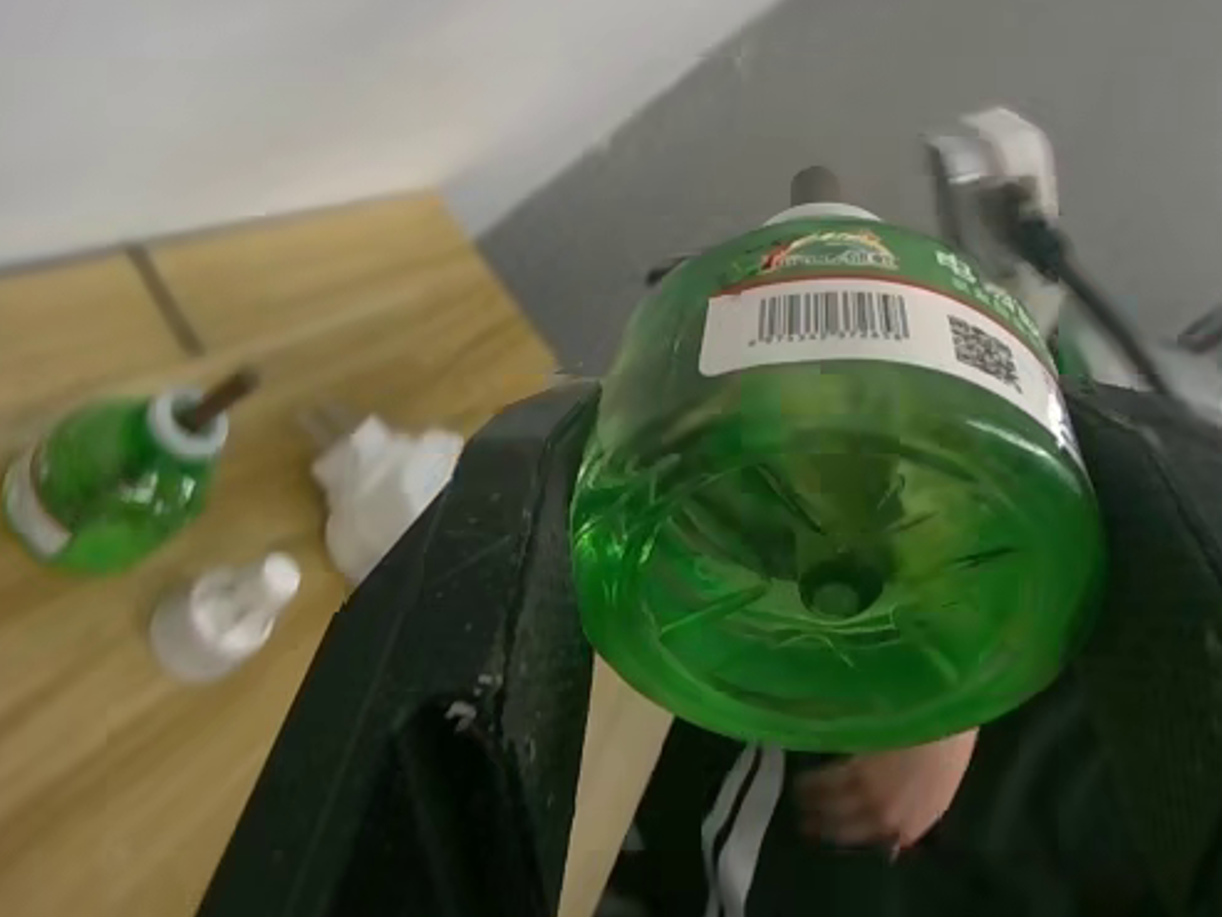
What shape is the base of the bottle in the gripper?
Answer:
The base of the bottle is round.
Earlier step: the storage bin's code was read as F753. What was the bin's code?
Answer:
The bin's code was F753.
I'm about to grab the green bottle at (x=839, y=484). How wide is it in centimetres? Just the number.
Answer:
4.2
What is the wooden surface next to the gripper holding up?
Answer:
A green bottle and some white objects are on the wooden surface.
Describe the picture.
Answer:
A black gripper holds a bottle of green liquid with a barcode label, near a wooden surface with another green bottle and some blurry white items.
